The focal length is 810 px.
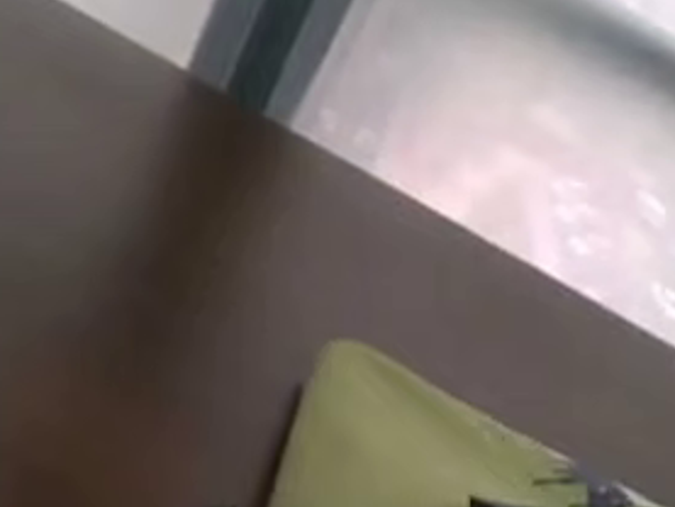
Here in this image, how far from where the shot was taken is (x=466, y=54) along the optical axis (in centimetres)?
70.9

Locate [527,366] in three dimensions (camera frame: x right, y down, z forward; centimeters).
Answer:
(10.2, 6.2, 43.1)

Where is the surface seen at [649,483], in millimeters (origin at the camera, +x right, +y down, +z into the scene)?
(152, 112, 384)

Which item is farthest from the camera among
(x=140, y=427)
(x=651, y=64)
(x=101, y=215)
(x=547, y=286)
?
(x=651, y=64)

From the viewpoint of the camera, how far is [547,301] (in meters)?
0.523

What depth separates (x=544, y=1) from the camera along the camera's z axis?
0.686 meters

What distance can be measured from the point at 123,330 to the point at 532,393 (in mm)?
213

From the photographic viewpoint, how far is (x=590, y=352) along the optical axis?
0.488m

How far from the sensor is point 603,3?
2.230 feet

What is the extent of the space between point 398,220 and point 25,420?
31.2 cm

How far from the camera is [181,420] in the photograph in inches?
10.73

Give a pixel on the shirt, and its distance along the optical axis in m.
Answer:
(388, 444), 0.286 m

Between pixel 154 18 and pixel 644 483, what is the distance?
0.551 m

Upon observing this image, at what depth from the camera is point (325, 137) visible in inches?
29.64

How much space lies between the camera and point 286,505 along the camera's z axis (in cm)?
26.1

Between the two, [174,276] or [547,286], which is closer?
[174,276]

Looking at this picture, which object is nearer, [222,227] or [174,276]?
[174,276]

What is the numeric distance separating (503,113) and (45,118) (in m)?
0.434
